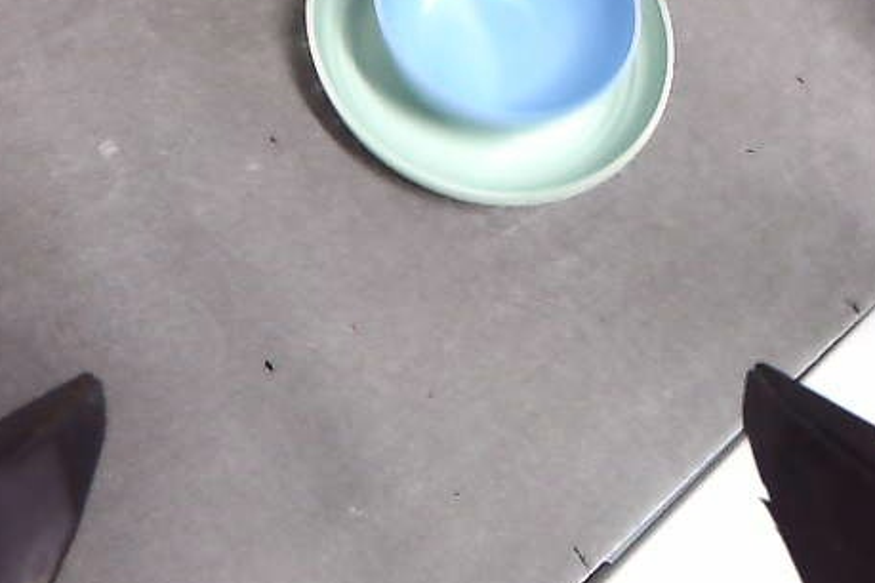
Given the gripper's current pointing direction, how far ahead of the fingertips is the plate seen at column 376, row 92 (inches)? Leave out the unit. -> 13.8
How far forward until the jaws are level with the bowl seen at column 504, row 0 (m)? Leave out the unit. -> 0.416
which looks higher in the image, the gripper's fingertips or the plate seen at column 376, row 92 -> the plate seen at column 376, row 92
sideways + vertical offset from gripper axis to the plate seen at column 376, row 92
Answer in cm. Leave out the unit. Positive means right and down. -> (-2.9, 4.5)
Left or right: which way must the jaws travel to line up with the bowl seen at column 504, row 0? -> right
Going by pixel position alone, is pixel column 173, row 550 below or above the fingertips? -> below
